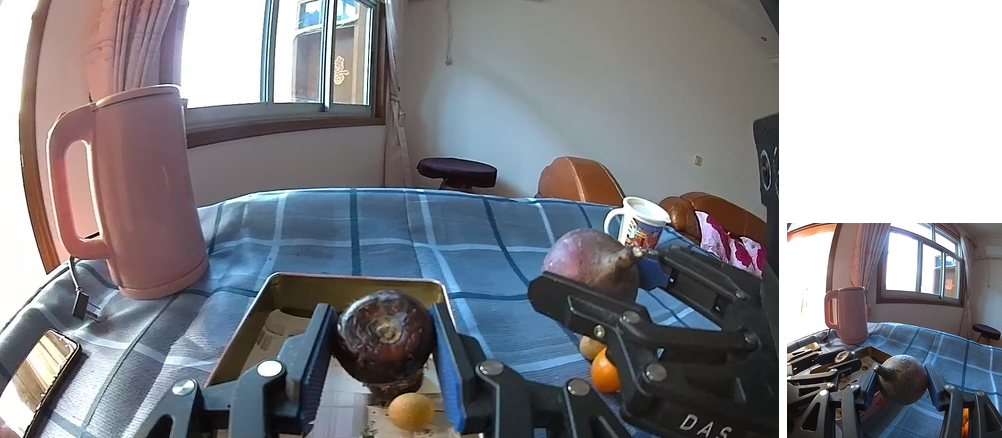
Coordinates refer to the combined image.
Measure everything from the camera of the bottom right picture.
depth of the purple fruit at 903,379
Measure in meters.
Somewhere near 0.080 meters.
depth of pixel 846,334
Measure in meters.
Somewhere near 0.422 meters.
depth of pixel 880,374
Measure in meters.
Somewhere near 0.085 meters.
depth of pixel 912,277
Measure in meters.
Somewhere near 1.394 meters.
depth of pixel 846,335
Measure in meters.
Somewhere near 0.422 meters.
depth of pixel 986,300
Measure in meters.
Somewhere near 1.673 meters.
